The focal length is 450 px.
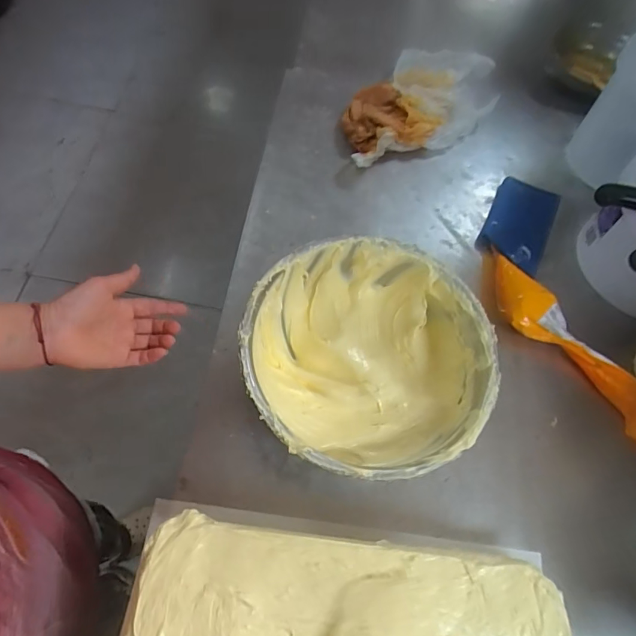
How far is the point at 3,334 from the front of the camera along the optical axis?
367 mm

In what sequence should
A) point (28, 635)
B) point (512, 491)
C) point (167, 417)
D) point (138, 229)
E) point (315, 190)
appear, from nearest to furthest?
point (28, 635)
point (512, 491)
point (315, 190)
point (167, 417)
point (138, 229)

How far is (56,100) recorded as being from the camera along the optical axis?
1.44m

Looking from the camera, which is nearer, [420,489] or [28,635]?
[28,635]

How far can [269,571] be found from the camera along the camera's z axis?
37.0 centimetres

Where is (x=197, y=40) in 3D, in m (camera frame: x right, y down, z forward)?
(-0.462, -1.067, 1.722)

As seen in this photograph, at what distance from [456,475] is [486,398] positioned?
11.8 cm

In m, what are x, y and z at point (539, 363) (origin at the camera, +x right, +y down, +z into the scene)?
(0.278, 0.057, 0.563)

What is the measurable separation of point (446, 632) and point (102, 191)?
4.653 feet

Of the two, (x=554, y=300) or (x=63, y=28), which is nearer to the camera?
(x=554, y=300)

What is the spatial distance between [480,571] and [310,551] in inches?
5.68

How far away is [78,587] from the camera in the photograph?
490 millimetres

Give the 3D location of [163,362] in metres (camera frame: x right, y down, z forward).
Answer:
(-0.457, 0.130, 1.321)

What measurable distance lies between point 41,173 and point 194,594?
1.40 metres

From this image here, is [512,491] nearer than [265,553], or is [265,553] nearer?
[265,553]

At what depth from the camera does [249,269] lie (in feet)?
1.93

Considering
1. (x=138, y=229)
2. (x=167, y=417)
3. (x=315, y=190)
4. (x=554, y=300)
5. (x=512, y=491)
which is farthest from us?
(x=138, y=229)

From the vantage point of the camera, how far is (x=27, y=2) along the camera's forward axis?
1.30m

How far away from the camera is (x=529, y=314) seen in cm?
56.1

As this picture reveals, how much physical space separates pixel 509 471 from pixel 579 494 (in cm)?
9.1

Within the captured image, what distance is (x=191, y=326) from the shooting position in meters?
1.31

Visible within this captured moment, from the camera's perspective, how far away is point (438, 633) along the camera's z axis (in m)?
0.36

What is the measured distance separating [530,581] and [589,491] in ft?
0.66
